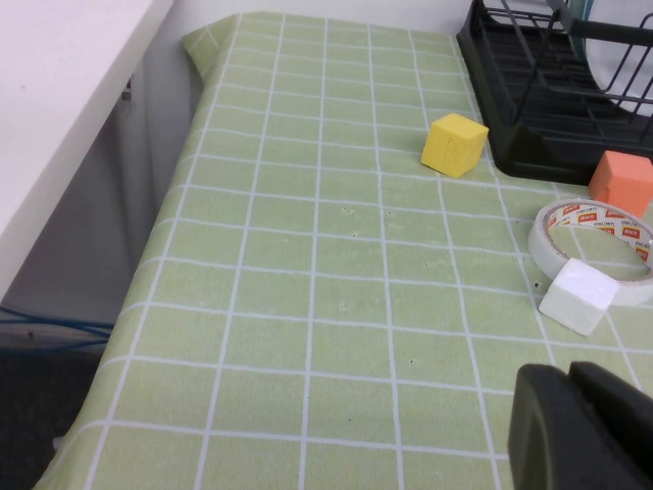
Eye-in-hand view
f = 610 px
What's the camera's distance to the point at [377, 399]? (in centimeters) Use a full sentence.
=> The range from the camera to the point at [377, 399] is 33.3 centimeters.
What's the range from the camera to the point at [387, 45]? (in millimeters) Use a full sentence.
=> Relative to the camera, the point at [387, 45] sits at a depth of 730 millimeters.
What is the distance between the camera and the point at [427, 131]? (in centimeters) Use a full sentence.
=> The distance from the camera to the point at [427, 131] is 57.8 centimeters.
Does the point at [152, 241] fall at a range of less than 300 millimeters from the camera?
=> no
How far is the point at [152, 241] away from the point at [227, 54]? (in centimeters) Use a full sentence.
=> Measured in 3D, the distance from the point at [152, 241] to the point at [227, 54] is 31.7 centimeters.
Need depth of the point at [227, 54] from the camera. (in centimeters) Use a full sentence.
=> The point at [227, 54] sits 65.8 centimeters from the camera.
